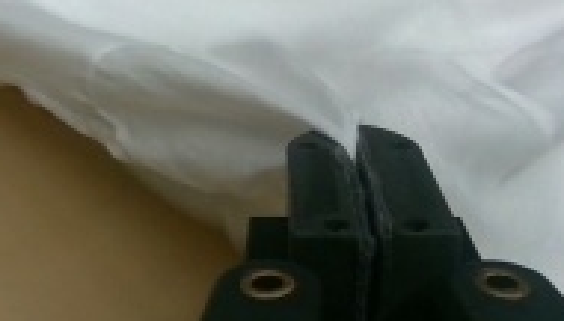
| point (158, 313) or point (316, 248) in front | Point (316, 248). |
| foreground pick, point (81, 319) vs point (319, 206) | Point (319, 206). |
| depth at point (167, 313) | 205 mm. |
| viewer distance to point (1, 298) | 200 mm. |
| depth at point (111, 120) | 191 mm. |
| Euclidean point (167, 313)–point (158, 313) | 3 mm. |
